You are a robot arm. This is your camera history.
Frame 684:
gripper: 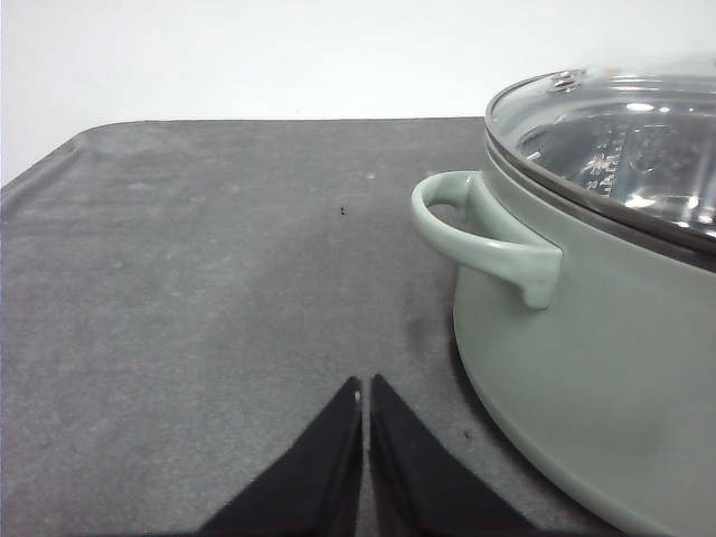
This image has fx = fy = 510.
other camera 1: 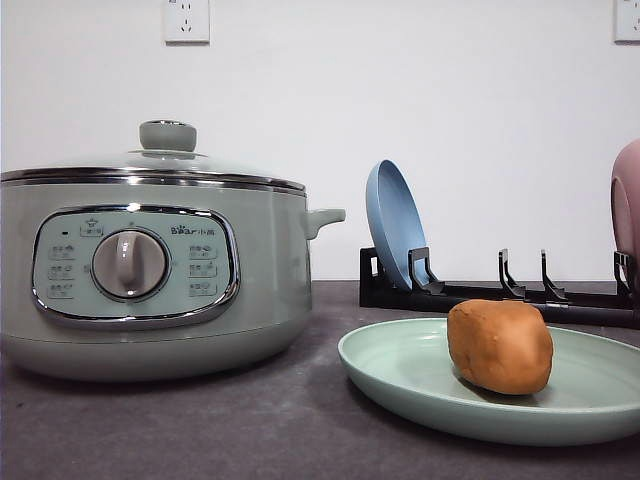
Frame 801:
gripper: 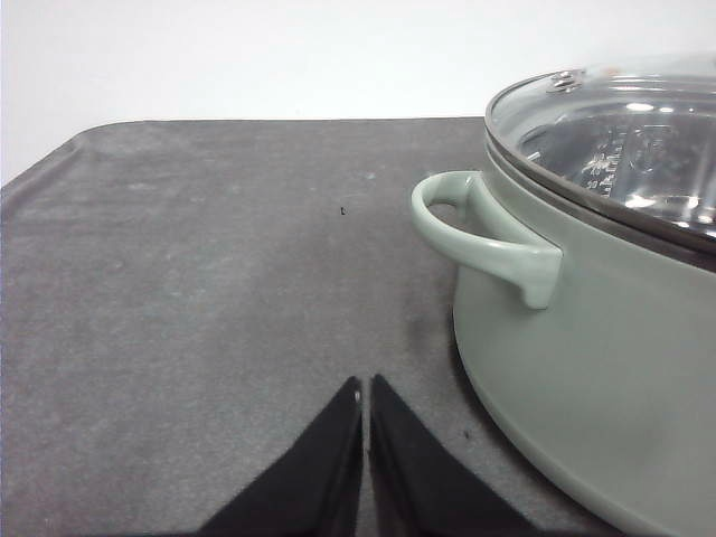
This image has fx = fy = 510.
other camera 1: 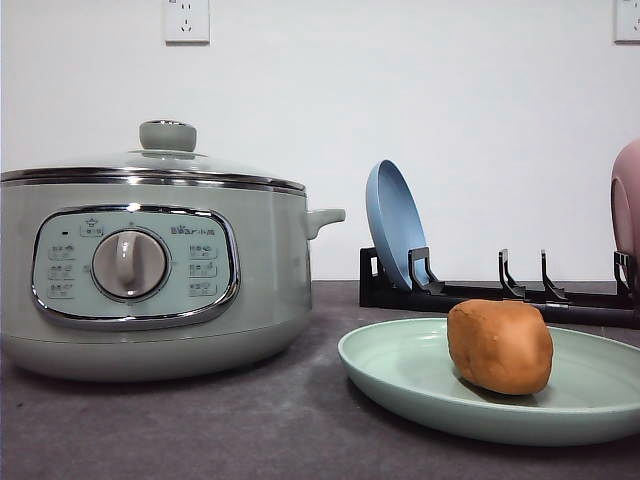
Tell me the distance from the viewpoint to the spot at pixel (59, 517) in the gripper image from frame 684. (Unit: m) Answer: Roughly 0.226 m
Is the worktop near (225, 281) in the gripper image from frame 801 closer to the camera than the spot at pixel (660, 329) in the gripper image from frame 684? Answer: No
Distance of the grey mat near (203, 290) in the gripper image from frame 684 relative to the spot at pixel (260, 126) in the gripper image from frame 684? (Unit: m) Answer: Roughly 0.394 m
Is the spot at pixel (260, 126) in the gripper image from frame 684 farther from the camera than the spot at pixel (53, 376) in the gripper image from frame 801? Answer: Yes
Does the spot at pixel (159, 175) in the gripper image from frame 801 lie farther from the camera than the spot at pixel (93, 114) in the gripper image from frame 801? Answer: No
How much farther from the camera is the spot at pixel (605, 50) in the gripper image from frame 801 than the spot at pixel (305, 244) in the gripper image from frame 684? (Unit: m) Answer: 0.251 m
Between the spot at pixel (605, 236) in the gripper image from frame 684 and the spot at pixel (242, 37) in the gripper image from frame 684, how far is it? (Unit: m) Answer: Roughly 0.628 m
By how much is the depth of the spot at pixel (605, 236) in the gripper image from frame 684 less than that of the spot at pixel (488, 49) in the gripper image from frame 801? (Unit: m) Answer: 0.518 m
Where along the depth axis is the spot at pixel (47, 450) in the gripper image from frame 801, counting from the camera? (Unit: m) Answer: Roughly 0.256 m
